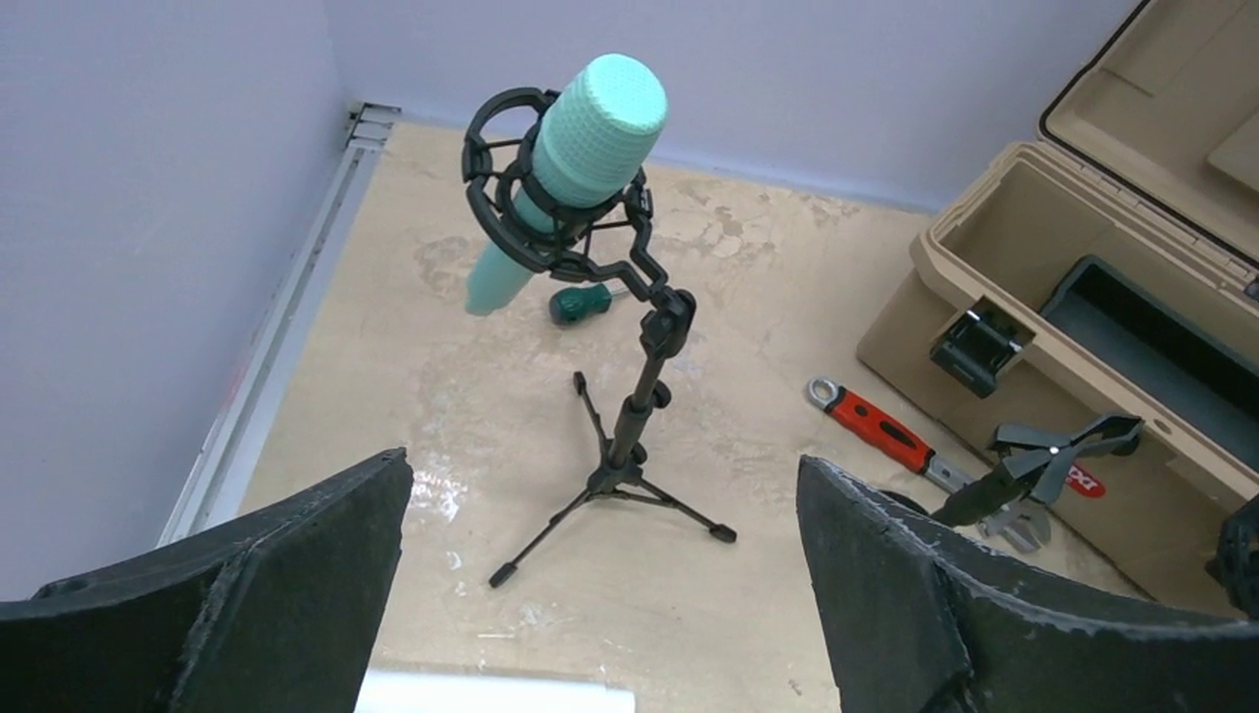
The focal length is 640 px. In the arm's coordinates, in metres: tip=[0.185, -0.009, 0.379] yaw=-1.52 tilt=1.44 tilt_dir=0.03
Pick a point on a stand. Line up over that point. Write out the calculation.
Stand: pixel (667, 323)
Going straight down, the gripper lands at: (545, 680)
Gap right in the image ≈ 0.040 m
Gap up in the image ≈ 0.127 m
Image right, in the arm's axes = (cos(yaw), sin(yaw)) = (cos(-1.52), sin(-1.52)) = (0.051, -0.999)
Image up, in the arm's axes = (-sin(yaw), cos(yaw)) = (0.999, 0.051)
Move = gap right × image right + gap up × image up = 0.040 × (0.051, -0.999) + 0.127 × (0.999, 0.051) = (0.129, -0.033) m
Target = tip + move = (0.185, -0.009) + (0.129, -0.033) = (0.314, -0.042) m
Length of the move = √(0.129² + (-0.033)²) = 0.133 m
Lined up before the move (within 0.02 m)? 0.133 ≥ 0.02, so no
